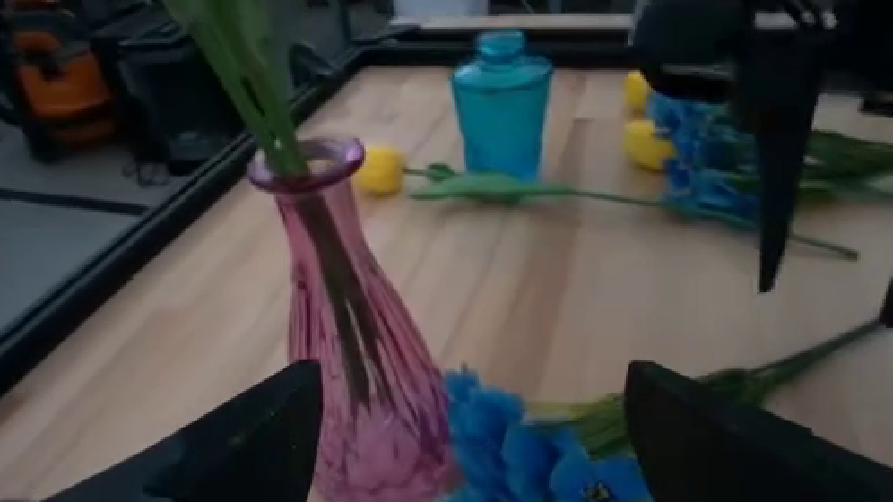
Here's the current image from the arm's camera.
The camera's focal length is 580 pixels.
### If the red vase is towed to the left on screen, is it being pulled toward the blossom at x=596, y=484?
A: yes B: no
B

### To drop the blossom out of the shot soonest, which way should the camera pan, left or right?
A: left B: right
A

